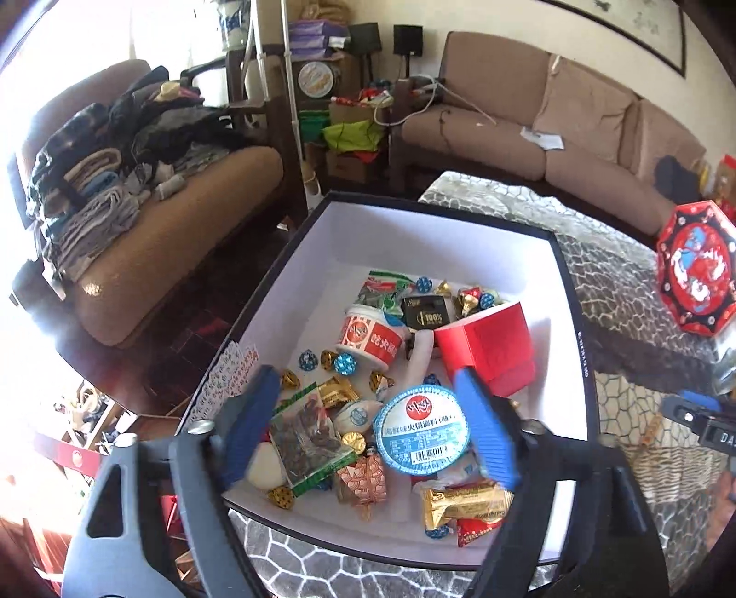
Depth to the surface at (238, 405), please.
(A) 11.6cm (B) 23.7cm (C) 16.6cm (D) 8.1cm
D
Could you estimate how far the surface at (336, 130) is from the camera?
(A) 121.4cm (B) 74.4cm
A
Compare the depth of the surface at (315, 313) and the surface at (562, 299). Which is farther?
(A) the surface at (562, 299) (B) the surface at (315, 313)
B
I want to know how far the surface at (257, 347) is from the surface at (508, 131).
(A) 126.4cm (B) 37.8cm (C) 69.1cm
A
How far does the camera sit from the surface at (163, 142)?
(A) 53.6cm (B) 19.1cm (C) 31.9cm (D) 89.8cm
A
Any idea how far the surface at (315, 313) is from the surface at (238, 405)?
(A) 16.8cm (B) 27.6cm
B
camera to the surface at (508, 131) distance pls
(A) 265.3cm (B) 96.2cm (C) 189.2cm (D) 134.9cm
B
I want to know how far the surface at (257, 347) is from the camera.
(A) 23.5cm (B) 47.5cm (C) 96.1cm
A
